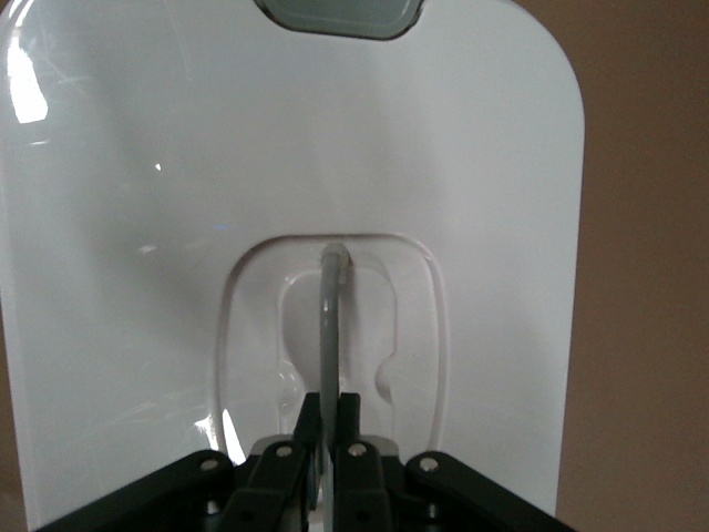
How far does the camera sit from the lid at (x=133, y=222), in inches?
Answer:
About 6.0 inches.
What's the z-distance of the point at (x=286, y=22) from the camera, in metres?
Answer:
Somewhere near 0.153 metres.
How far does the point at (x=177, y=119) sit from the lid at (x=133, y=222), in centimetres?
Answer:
Around 4.0 centimetres, point to point.
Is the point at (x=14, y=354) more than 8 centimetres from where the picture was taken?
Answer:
Yes
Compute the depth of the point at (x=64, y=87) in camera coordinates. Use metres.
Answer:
Maybe 0.140 metres.
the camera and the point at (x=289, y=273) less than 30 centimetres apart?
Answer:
Yes
